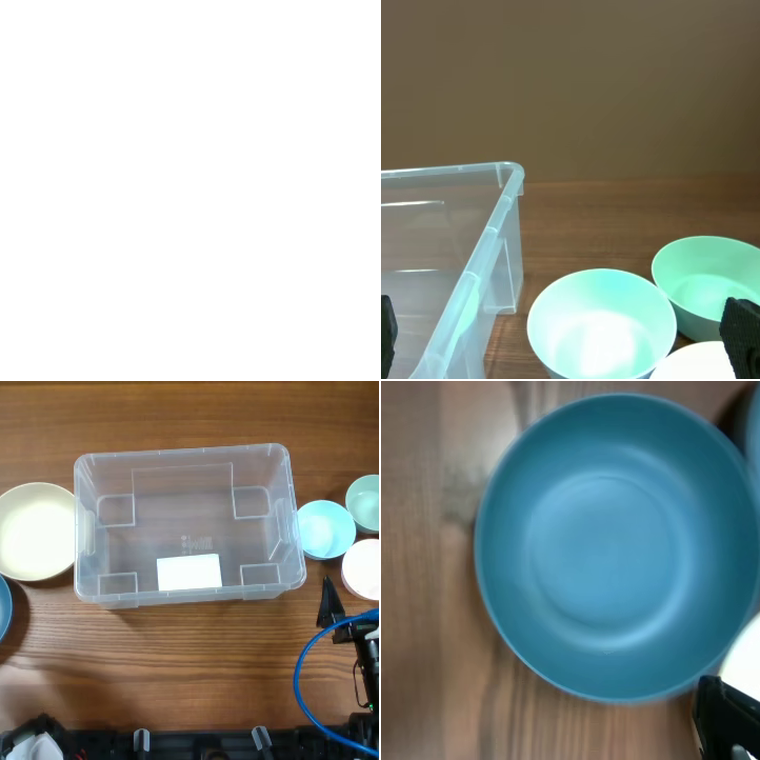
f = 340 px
Question: Say the depth of the blue bowl at (616,539).
Answer: about 10.7 inches

Question: Say the depth of the spot at (633,436).
Answer: about 10.2 inches

Question: Say the depth of the spot at (477,624).
Answer: about 9.6 inches

Question: Say the depth of the spot at (508,406).
Answer: about 9.9 inches

Question: Say the depth of the spot at (499,666).
Answer: about 9.8 inches

